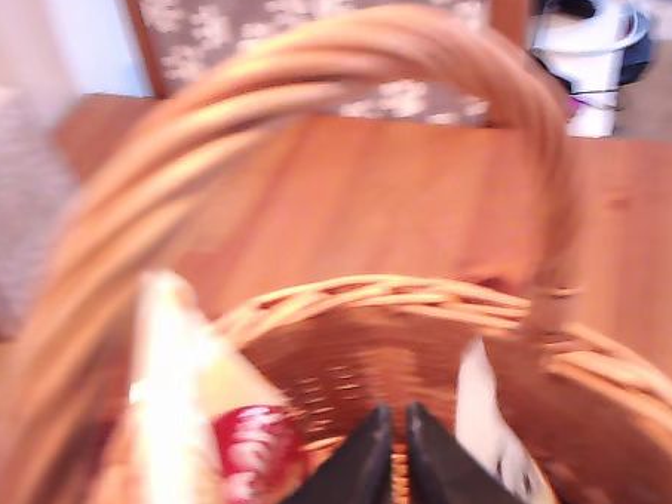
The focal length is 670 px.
d(the woven basket at (632,420), the pale Galaxy bag at (491,426)) (inches):
2.0
camera depth of the woven basket at (632,420) (inches):
8.1
the pale Galaxy bag at (491,426) depth from viewpoint (inches):
7.5
point (629,449) ↔ point (429,274) distance (inches):
8.2
point (157,54) camera depth (inches):
22.7
